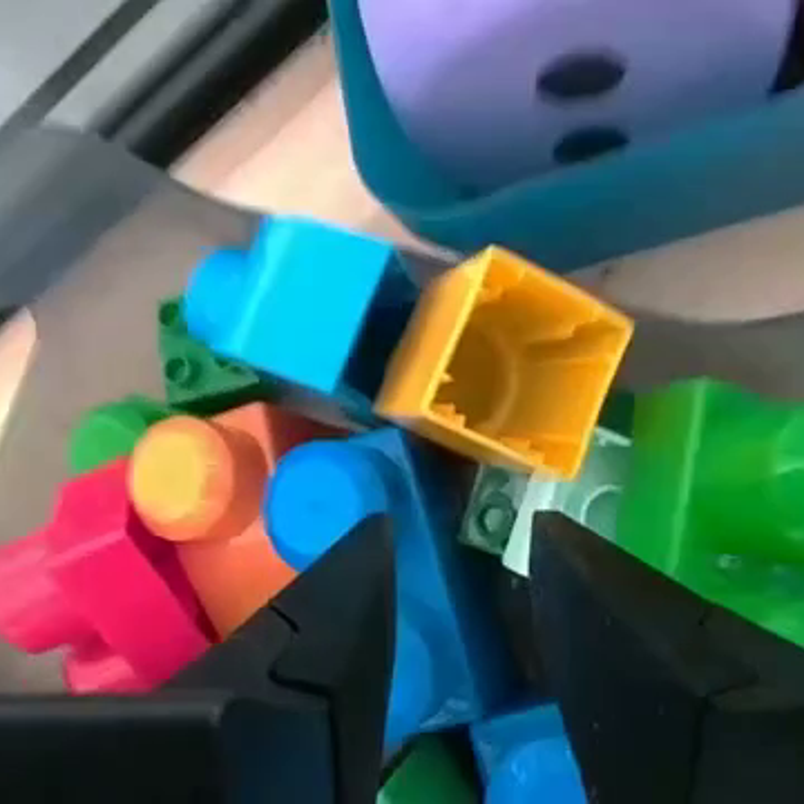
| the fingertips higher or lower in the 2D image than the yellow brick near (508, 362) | lower |
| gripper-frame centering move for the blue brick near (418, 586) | left by 5 mm, down by 21 mm |
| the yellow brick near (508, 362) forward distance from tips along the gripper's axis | 43 mm |
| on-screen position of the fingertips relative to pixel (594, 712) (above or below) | above |
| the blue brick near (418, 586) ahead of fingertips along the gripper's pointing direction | 18 mm |
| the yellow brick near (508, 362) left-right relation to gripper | right |
